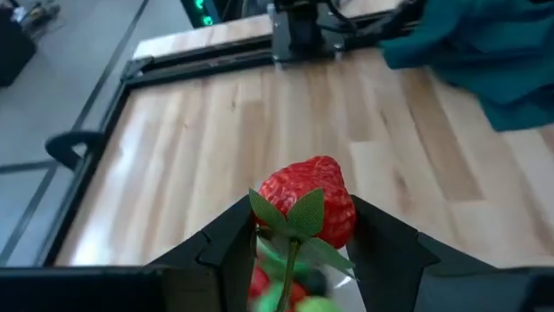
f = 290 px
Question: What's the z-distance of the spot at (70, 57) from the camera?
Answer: 269cm.

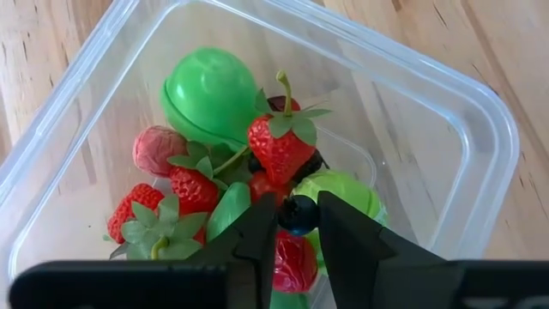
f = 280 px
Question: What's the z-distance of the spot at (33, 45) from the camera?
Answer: 18cm.

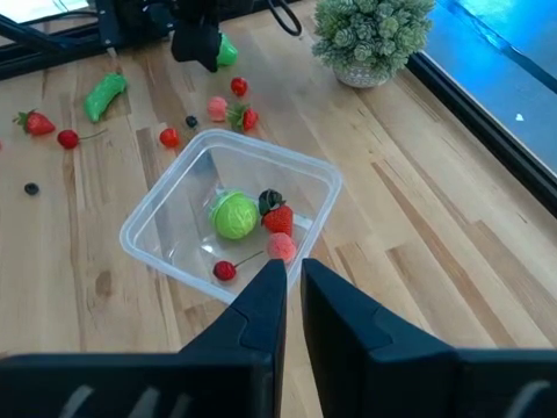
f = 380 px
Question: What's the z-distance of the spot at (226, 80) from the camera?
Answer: 58cm.

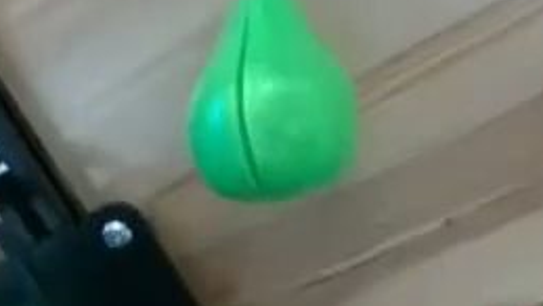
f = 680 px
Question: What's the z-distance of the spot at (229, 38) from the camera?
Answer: 20cm.

